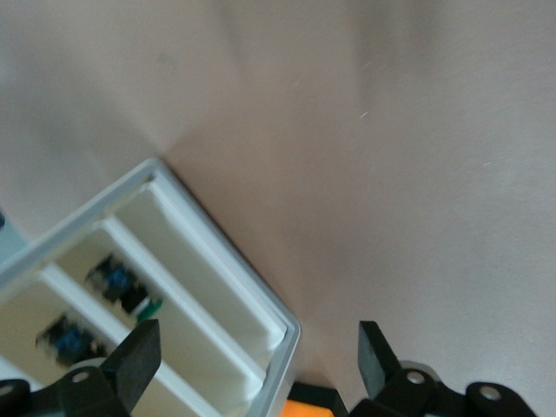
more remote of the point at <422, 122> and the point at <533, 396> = point at <533, 396>
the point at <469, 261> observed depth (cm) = 29.0
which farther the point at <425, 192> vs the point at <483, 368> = point at <483, 368>
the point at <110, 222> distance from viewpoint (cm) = 31.4
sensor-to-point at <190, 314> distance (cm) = 35.2
